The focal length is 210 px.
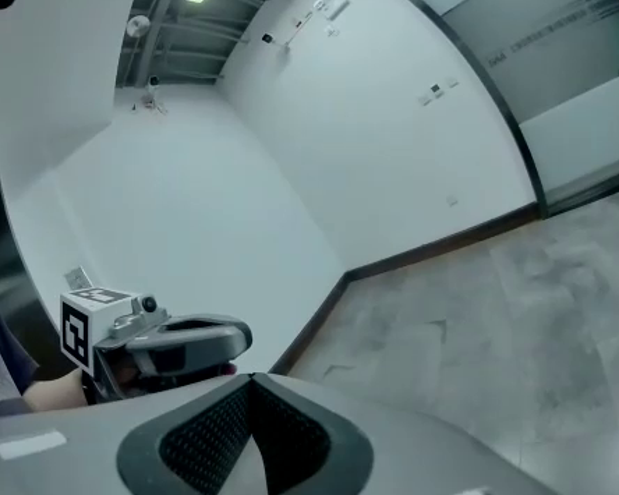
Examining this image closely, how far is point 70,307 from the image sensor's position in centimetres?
10.2

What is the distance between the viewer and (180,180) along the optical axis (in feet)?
5.117

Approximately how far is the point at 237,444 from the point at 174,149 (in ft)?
7.212

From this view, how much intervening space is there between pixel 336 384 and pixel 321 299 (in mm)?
1057

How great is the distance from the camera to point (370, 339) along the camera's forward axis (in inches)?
62.05

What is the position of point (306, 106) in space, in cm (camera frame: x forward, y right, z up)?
(211.9, 2.5, 151.2)

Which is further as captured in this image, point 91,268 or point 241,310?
point 241,310

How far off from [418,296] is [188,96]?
10.490 feet

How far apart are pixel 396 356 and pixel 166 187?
211.5cm

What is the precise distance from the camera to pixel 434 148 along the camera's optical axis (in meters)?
1.774

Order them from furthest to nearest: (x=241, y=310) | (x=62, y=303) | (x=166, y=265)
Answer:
1. (x=241, y=310)
2. (x=166, y=265)
3. (x=62, y=303)

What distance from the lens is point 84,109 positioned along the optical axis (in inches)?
34.54

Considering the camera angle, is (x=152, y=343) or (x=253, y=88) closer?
(x=152, y=343)

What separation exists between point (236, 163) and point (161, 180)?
0.861 meters

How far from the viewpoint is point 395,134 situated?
1.880 metres

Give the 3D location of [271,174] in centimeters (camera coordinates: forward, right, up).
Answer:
(243.4, -42.6, 86.4)

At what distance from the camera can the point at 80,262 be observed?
81.7 centimetres

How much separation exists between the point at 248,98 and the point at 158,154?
4.841ft

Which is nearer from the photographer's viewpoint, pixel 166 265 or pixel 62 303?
pixel 62 303

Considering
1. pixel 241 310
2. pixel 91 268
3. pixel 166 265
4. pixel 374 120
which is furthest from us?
pixel 374 120

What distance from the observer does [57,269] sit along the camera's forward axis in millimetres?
696

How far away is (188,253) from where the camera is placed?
55.37 inches

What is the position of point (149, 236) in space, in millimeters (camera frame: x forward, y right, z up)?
(1225, -1115, 107)
